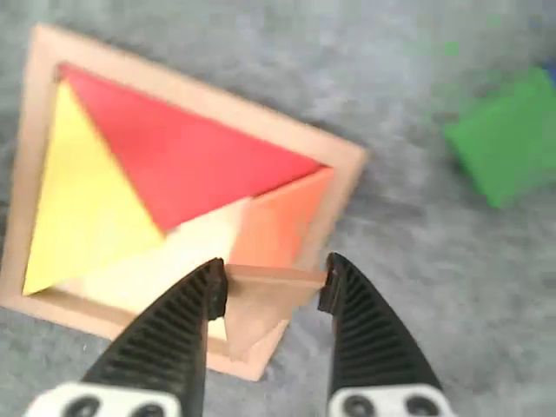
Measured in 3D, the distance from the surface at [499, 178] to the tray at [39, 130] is 17 cm.
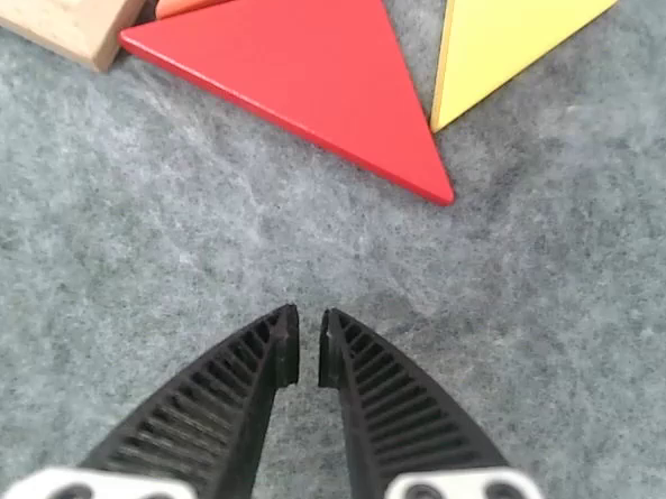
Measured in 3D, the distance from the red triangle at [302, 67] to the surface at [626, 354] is 12 cm.
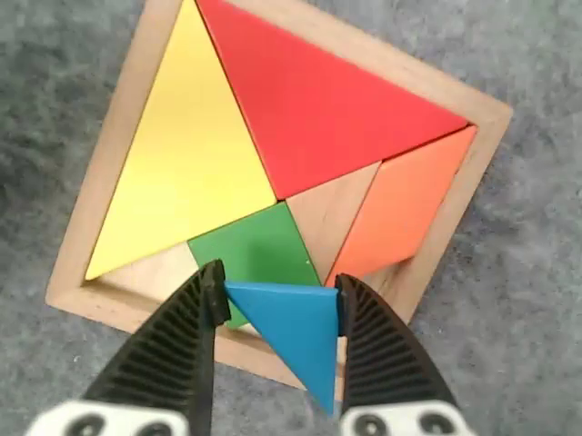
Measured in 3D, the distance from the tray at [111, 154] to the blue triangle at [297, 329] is 8 cm.
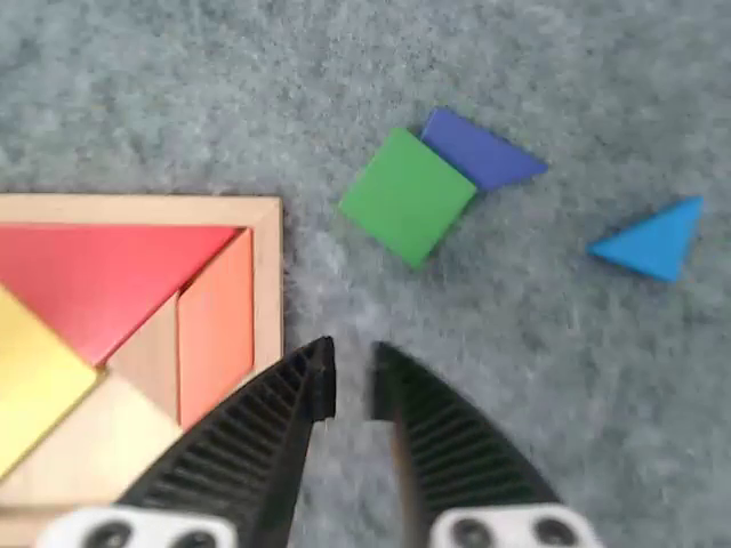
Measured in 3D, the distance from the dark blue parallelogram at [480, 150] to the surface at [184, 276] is 11 cm.
